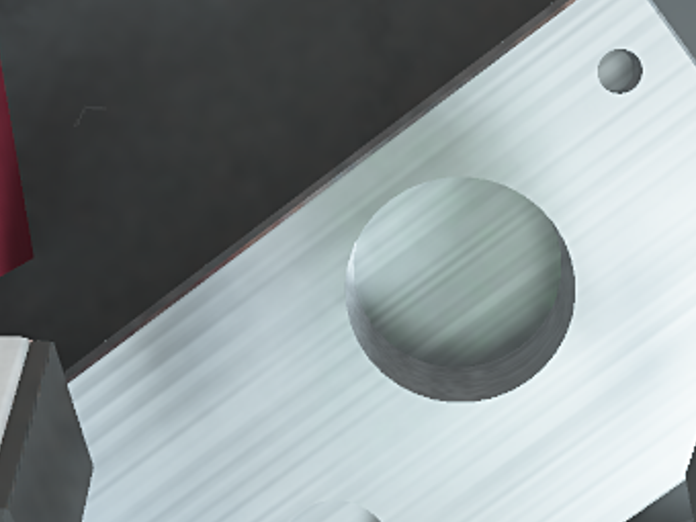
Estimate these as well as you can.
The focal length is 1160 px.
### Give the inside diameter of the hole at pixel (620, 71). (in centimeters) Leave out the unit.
0.5

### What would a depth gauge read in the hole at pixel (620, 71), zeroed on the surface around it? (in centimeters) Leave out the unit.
0.6

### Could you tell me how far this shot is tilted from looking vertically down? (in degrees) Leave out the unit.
12

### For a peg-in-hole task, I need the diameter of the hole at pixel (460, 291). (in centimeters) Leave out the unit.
2.7

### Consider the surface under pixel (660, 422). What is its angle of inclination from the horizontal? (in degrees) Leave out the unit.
0

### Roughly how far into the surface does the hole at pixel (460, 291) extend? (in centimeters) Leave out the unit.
1.5

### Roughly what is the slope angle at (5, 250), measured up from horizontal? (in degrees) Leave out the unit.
90

